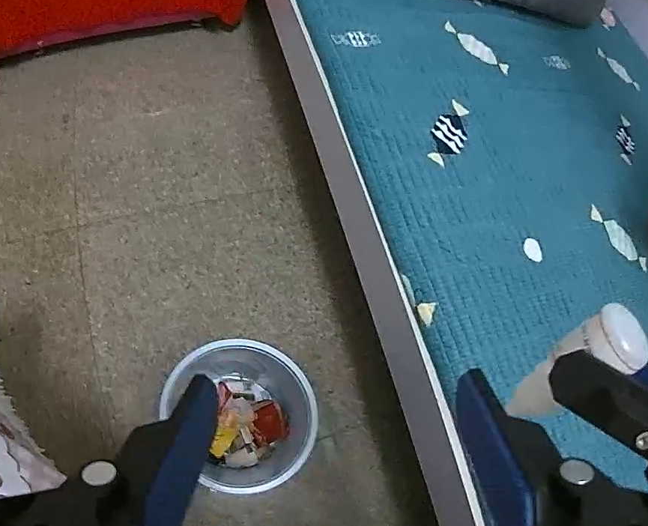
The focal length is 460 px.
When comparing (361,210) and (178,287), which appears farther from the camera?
(178,287)

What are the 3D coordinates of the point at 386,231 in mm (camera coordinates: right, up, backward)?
(93, 46, -683)

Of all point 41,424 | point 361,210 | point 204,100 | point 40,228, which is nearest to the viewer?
point 361,210

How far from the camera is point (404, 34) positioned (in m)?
0.844

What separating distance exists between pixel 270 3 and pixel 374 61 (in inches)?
15.34

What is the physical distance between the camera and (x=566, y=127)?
2.862ft

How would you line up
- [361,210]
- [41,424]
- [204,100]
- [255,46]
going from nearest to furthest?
[361,210] < [41,424] < [204,100] < [255,46]

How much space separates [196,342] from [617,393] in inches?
36.60

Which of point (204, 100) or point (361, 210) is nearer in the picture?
point (361, 210)

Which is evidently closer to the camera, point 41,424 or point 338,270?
point 41,424

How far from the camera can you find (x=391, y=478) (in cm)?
93.9

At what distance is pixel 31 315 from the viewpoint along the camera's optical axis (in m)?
0.880

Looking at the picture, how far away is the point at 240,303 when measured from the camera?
100.9 cm

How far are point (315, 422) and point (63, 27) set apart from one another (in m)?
1.198

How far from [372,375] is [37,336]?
0.764 meters

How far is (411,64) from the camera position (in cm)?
81.5

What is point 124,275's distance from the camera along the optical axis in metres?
0.968

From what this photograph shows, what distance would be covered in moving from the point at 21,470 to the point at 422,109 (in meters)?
0.775

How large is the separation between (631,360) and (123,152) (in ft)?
3.852

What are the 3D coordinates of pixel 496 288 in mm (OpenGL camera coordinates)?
(262, -39, -667)

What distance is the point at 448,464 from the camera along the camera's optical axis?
23.79 inches

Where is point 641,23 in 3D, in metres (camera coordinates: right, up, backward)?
(1.098, 0.837, -1.158)

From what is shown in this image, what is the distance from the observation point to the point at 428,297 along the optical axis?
639mm
